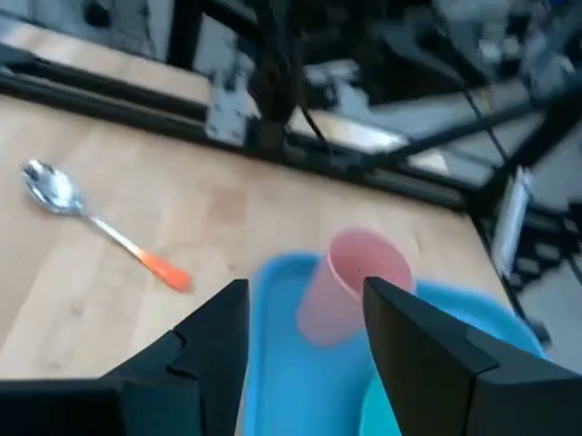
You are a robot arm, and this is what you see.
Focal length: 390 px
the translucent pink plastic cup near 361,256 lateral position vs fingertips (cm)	8 right
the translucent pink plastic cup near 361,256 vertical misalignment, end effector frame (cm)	10 down
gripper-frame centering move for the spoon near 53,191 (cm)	23 left, 5 down
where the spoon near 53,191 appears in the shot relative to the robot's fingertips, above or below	above
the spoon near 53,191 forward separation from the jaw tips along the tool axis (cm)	29
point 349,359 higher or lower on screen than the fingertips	lower
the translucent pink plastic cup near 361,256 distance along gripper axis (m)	0.23
